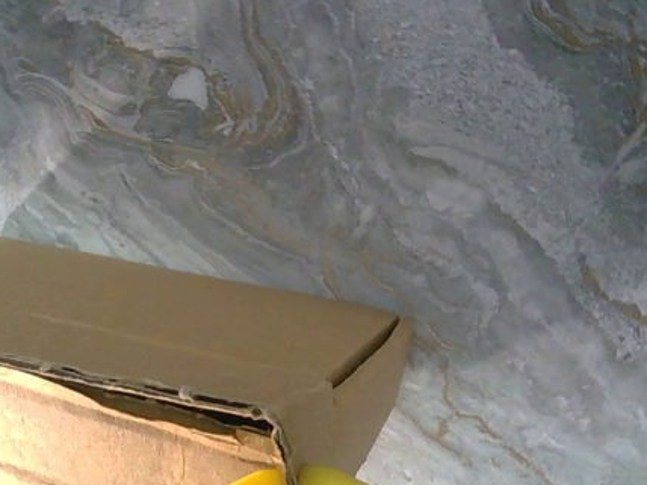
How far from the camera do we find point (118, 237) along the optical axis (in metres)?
0.283

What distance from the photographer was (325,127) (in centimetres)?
26.7

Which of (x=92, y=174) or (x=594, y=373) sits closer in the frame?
(x=594, y=373)

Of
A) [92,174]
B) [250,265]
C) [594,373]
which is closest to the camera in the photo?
[594,373]

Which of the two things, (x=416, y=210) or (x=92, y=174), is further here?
(x=92, y=174)

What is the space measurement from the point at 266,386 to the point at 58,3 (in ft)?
0.932

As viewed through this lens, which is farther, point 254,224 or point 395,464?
point 254,224

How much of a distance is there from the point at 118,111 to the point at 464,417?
21.5cm

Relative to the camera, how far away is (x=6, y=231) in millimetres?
295

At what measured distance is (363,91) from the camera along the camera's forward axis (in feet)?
0.871

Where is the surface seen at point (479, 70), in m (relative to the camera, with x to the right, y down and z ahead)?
(0.065, -0.072, 0.256)

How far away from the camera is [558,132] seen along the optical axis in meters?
0.248

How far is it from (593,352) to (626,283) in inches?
1.19

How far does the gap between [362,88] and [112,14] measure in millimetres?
134

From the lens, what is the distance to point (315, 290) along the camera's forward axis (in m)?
0.261

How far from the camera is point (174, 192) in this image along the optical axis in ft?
0.915

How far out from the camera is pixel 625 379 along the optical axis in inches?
9.20

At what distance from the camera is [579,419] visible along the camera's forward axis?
23.5 cm

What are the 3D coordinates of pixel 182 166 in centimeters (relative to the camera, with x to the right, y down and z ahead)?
(-6.7, -3.6, 27.9)

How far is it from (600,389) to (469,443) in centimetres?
5.5

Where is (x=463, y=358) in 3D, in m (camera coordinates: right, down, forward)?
(0.058, 0.048, 0.246)

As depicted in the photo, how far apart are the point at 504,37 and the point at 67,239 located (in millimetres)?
222

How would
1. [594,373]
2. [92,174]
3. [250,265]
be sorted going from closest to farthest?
1. [594,373]
2. [250,265]
3. [92,174]
